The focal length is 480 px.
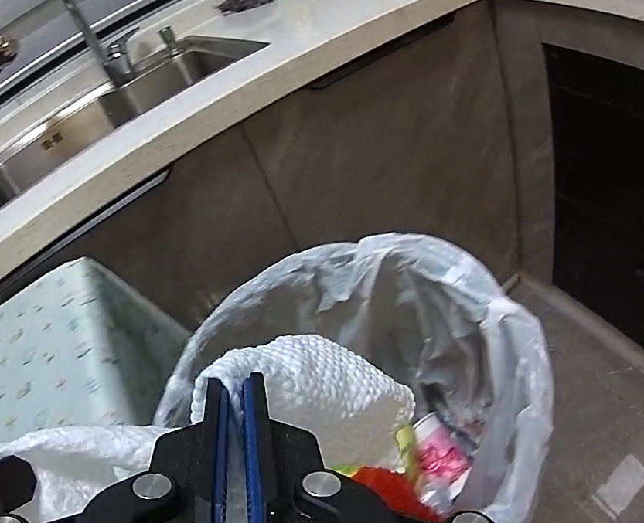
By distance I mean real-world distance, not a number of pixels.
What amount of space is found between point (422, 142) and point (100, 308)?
56.9 centimetres

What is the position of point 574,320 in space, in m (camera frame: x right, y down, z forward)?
(0.629, 0.139, 1.062)

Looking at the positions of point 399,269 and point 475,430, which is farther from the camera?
point 475,430

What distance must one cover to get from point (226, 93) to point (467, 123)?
45.8 cm

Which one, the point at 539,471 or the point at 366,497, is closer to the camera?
the point at 366,497

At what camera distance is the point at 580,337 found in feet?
3.374

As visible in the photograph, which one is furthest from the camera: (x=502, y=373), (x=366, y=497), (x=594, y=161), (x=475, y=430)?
(x=594, y=161)

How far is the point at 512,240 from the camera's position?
1067mm

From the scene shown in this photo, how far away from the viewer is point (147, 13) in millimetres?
973

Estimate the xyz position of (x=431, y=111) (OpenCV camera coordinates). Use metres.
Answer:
(0.185, -0.244, 0.751)

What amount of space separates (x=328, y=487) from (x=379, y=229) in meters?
0.744

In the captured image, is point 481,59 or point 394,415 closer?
point 394,415

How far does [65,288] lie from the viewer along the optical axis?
46.7cm

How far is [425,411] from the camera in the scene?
476mm

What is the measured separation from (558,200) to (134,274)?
814 mm

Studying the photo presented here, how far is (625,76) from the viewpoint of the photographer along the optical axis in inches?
23.15

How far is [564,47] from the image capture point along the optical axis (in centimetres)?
65.7

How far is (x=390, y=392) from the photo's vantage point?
0.543 ft

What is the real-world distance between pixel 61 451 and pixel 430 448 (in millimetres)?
382

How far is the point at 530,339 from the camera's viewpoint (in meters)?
0.259

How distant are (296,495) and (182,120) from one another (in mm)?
531

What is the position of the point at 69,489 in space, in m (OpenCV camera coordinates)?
(-0.088, 0.084, 0.142)

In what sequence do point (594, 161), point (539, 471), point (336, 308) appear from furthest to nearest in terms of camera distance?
point (594, 161)
point (336, 308)
point (539, 471)
